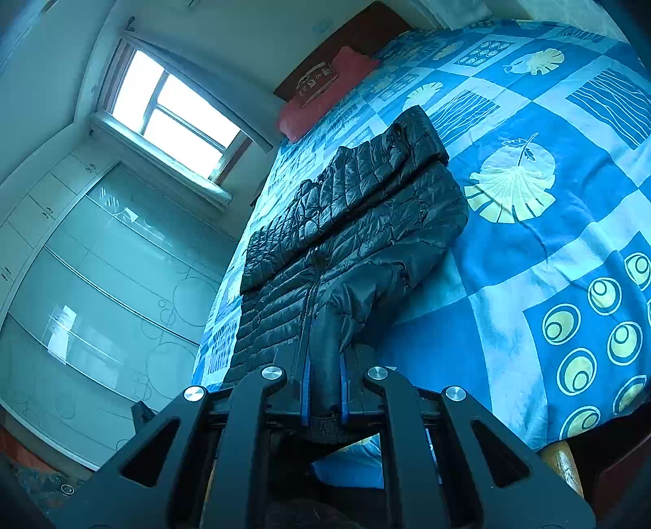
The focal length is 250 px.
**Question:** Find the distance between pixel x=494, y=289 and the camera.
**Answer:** 189 millimetres

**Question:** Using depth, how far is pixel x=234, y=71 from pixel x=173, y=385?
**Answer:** 2654 millimetres

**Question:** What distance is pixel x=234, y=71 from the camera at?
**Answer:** 1495 millimetres

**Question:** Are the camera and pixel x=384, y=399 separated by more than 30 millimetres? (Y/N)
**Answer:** Y

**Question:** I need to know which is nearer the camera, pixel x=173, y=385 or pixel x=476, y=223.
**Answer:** pixel x=476, y=223

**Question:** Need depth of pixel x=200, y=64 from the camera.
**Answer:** 1400 millimetres

